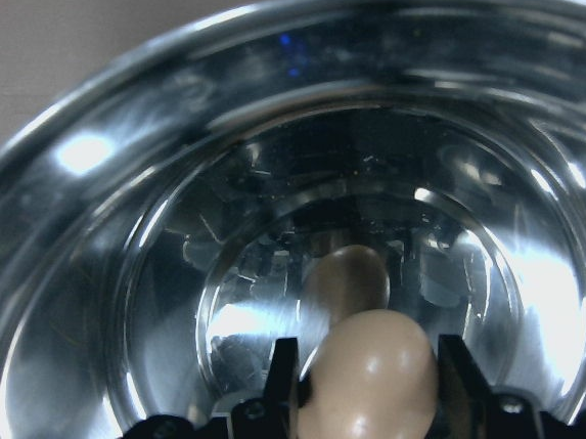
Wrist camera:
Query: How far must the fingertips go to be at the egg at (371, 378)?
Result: 1.1 inches
